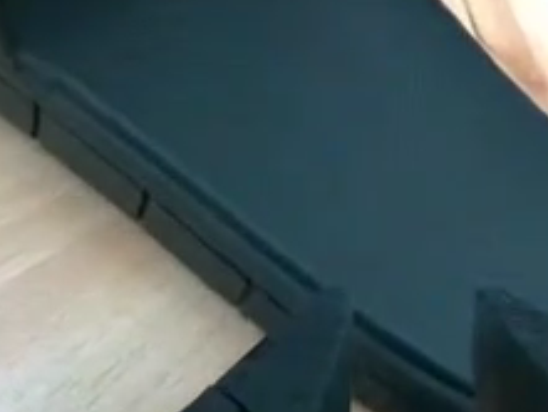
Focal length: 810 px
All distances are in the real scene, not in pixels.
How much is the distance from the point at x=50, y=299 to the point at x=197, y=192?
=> 1.3 inches.
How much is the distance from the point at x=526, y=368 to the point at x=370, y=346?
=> 3.1 inches.
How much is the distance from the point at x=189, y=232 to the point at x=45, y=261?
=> 1.1 inches.
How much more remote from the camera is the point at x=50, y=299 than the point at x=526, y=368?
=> 3.0 inches.
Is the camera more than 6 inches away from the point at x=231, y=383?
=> No.
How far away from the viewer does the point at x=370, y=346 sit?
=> 6.1 inches.
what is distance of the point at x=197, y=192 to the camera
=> 6.0 inches.
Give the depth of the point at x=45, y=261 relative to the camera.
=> 6.2 inches.
